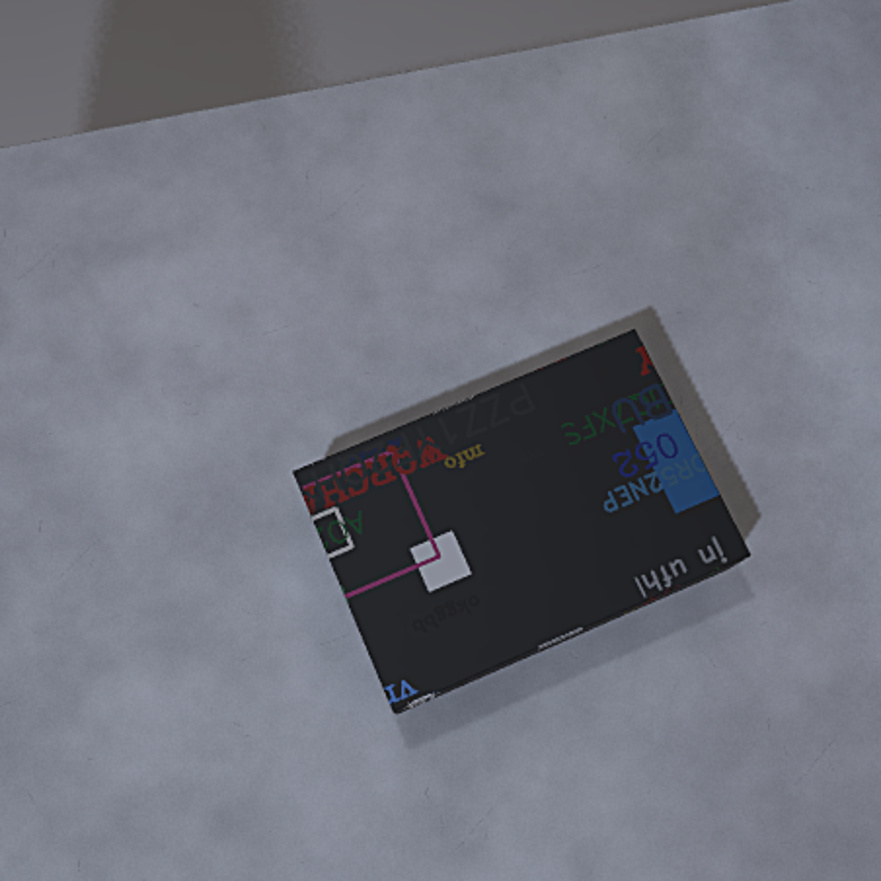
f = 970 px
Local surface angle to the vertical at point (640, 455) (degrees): 90
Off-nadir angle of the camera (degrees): 18
